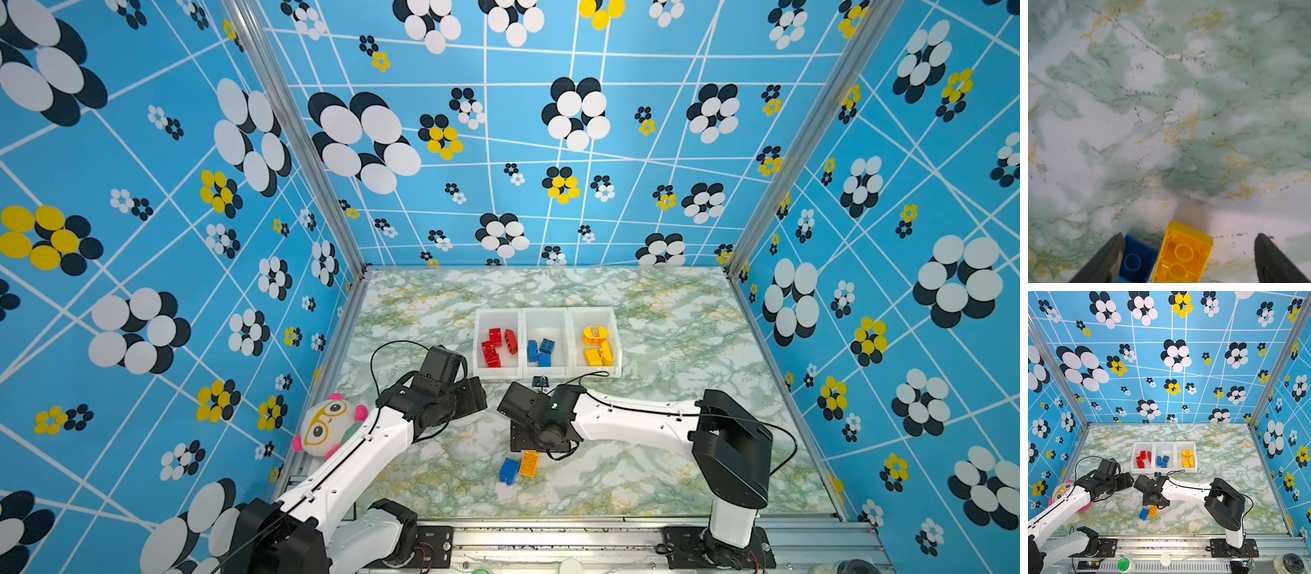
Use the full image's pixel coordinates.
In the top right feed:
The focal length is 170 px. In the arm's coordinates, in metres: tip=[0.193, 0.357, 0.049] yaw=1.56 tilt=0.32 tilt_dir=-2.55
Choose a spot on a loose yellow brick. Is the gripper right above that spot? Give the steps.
Loose yellow brick: at (1178, 264)
Going straight down, the gripper lands at: (1194, 205)
Gap right in the picture ~ -0.009 m
Gap up in the picture ~ -0.032 m
Picture right, in the arm's axes = (cos(yaw), sin(yaw)) = (cos(1.56), sin(1.56)) = (0.011, 1.000)
Picture up, in the arm's axes = (-sin(yaw), cos(yaw)) = (-1.000, 0.011)
Move = gap right * picture right + gap up * picture up = -0.009 * (0.011, 1.000) + (-0.032) * (-1.000, 0.011) = (0.032, -0.009) m
New position = tip + move = (0.193, 0.357) + (0.032, -0.009) = (0.225, 0.348) m
Length of the move = sqrt(0.032**2 + (-0.009)**2) = 0.033 m
Lined up (within 0.02 m)? 0.033 >= 0.02, so no
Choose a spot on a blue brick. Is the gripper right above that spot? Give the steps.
Blue brick: at (1134, 262)
Going straight down, the gripper lands at: (1194, 205)
Gap right in the picture ~ -0.046 m
Gap up in the picture ~ -0.043 m
Picture right, in the arm's axes = (cos(yaw), sin(yaw)) = (cos(1.56), sin(1.56)) = (0.011, 1.000)
Picture up, in the arm's axes = (-sin(yaw), cos(yaw)) = (-1.000, 0.011)
Move = gap right * picture right + gap up * picture up = -0.046 * (0.011, 1.000) + (-0.043) * (-1.000, 0.011) = (0.042, -0.046) m
New position = tip + move = (0.193, 0.357) + (0.042, -0.046) = (0.235, 0.311) m
Length of the move = sqrt(0.042**2 + (-0.046)**2) = 0.062 m
Lined up (within 0.02 m)? 0.062 >= 0.02, so no
